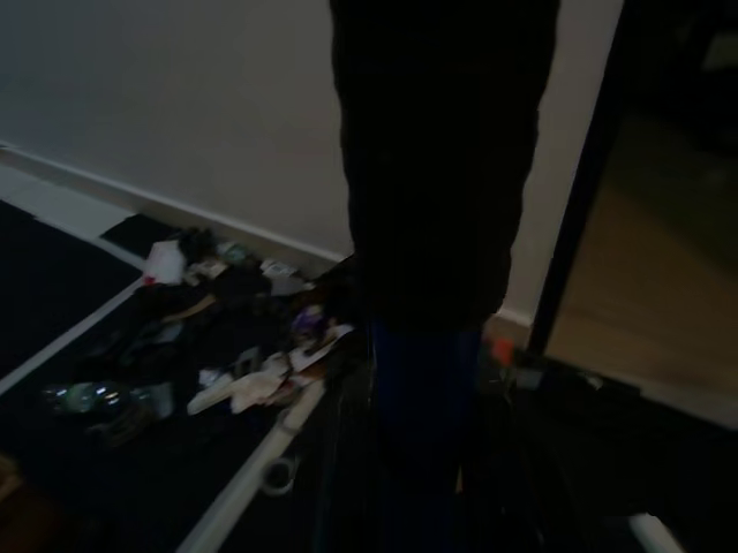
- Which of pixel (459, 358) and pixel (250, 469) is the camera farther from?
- pixel (250, 469)
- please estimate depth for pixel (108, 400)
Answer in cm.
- 91.3 cm
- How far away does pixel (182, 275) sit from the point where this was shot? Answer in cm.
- 121.7 cm
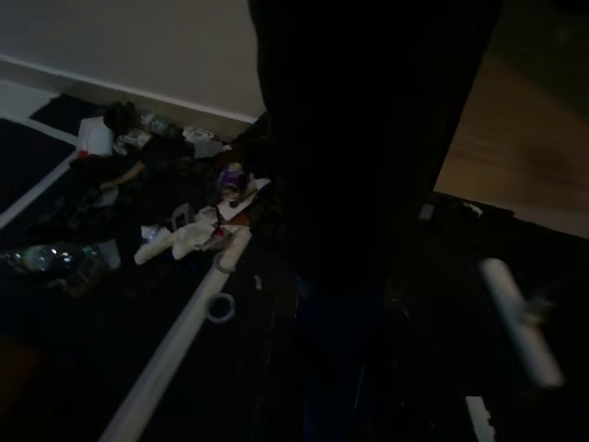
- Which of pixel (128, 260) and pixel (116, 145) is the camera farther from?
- pixel (116, 145)
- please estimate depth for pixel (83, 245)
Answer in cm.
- 86.2 cm
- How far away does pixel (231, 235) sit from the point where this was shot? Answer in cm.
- 87.8 cm
